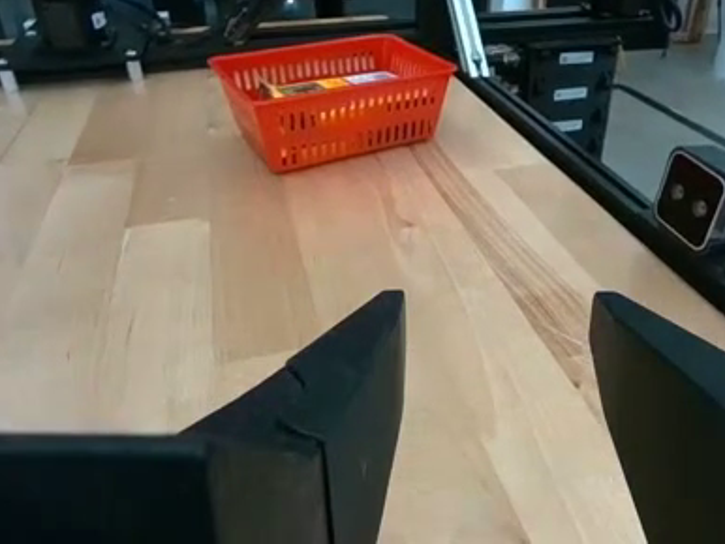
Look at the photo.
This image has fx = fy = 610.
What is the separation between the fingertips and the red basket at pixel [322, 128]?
15.1 inches.
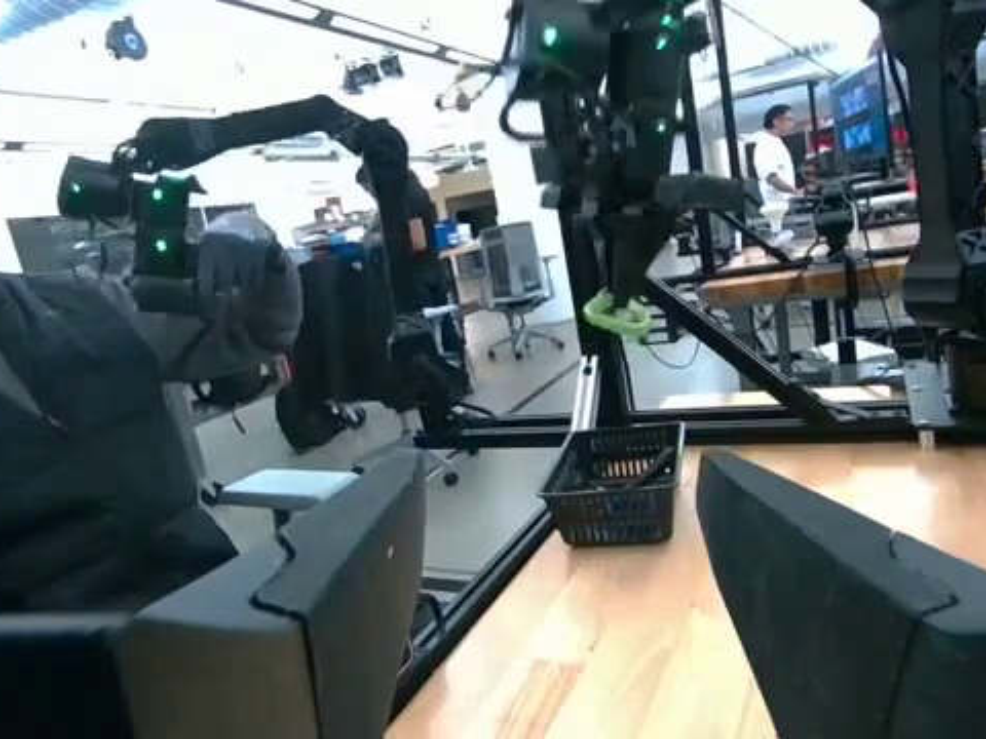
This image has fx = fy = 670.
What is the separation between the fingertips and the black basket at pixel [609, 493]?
16.4 inches.
